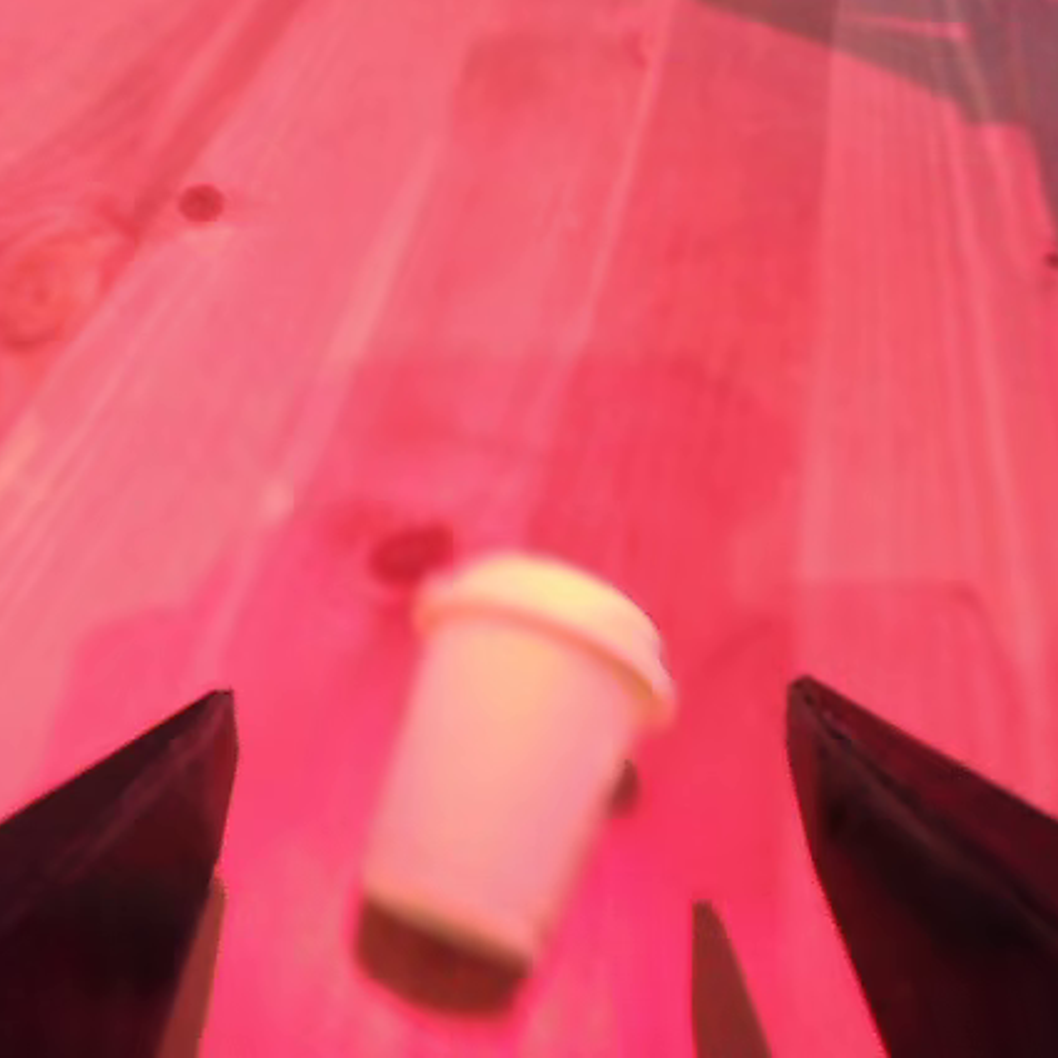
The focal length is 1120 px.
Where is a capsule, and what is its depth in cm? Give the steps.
Position in the image: (516, 760)
Edges: (389, 761), (614, 807)
Size in pixels = sqrt((614 - 389)^2 + (807 - 761)^2) = 230 px
True size: about 3.0 cm
Distance = focal length * true size / size in pixels = 1120 * 3.0 / 230 = 14.6 cm
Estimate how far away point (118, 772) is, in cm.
10.6
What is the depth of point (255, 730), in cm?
16.6
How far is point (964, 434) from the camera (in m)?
0.216
